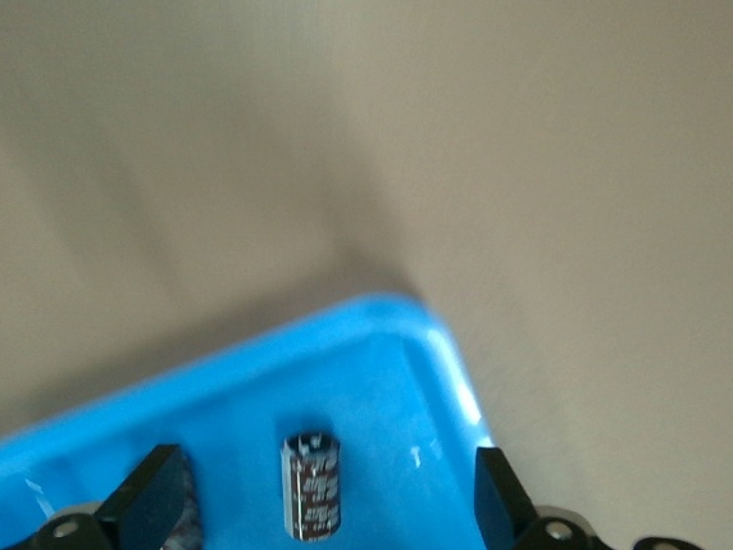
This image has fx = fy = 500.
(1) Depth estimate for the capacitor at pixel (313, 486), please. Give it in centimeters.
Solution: 24.7 centimeters.
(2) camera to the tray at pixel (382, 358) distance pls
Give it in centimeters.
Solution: 26.1 centimeters.
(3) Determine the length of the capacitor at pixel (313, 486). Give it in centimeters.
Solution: 5.5 centimeters.
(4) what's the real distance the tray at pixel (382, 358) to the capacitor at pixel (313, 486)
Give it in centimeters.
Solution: 7.3 centimeters.
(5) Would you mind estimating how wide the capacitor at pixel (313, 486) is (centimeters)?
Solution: 2.9 centimeters.
